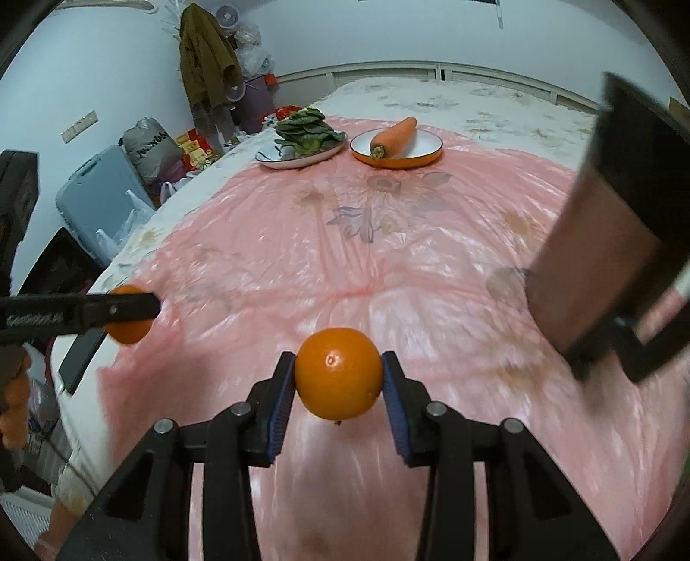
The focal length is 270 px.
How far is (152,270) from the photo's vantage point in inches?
12.86

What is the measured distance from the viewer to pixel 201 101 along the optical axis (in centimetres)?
123.3

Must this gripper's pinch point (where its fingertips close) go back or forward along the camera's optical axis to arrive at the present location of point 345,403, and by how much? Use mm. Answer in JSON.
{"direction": "back", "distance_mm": 33}

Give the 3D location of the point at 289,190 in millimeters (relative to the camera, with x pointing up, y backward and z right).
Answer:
(150, -380, -75)

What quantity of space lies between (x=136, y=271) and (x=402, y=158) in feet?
1.524

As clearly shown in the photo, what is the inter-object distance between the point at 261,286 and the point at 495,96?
1.181 metres

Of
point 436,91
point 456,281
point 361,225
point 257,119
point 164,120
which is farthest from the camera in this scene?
point 257,119

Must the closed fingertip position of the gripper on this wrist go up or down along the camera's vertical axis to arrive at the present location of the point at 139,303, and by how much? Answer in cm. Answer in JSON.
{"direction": "up", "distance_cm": 2.7}

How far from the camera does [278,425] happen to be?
2.92 inches

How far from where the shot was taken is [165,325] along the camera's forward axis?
26.0 centimetres

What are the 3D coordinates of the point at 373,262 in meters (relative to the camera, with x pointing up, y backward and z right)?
(0.027, -0.266, 0.036)

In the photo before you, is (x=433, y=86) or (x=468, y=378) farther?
(x=433, y=86)

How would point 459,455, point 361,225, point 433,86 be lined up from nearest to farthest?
point 459,455 < point 361,225 < point 433,86

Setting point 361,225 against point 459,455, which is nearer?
point 459,455

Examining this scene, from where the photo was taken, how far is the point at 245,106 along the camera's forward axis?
1599 mm

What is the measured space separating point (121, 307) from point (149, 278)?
0.248 meters

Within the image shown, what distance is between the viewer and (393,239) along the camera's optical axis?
281 mm

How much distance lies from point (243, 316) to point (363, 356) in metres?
0.181

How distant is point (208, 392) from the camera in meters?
0.200

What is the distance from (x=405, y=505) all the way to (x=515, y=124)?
2.746 ft

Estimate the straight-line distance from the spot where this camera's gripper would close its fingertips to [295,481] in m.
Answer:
0.098

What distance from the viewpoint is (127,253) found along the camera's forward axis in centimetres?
39.2

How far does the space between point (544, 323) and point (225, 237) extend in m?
0.392

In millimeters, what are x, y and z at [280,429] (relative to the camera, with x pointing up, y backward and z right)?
(-46, -76, -19)

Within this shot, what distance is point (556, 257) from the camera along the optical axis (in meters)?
0.174

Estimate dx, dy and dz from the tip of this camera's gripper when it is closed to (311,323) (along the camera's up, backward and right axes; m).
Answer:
(0.007, -0.102, -0.025)
